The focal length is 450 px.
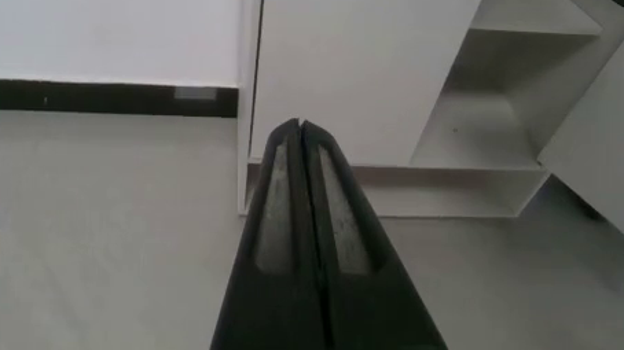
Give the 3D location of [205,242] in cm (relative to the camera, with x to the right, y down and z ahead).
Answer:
(-14.7, 9.2, 61.0)

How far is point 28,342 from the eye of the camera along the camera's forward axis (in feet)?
1.578

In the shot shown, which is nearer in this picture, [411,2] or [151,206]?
[411,2]

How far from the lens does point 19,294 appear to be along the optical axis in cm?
51.2

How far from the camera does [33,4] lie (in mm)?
587

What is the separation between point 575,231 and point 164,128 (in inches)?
26.65

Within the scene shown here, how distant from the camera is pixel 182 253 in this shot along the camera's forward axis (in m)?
0.592

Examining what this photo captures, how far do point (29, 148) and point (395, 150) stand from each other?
1.786ft

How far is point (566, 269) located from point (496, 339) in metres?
0.182

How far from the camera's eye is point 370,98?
0.511m

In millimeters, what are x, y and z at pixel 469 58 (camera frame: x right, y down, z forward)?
(250, -189, 744)

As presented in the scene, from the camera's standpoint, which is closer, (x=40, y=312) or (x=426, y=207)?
(x=40, y=312)

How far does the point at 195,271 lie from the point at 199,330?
0.079 meters

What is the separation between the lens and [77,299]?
52.2 cm

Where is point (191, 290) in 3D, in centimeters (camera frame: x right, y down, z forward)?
(-15.2, 14.5, 56.1)

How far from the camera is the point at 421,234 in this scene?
0.695 meters

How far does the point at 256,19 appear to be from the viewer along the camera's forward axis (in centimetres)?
42.2

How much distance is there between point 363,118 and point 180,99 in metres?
0.345

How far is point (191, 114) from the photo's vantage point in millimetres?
751

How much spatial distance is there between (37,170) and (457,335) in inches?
24.59
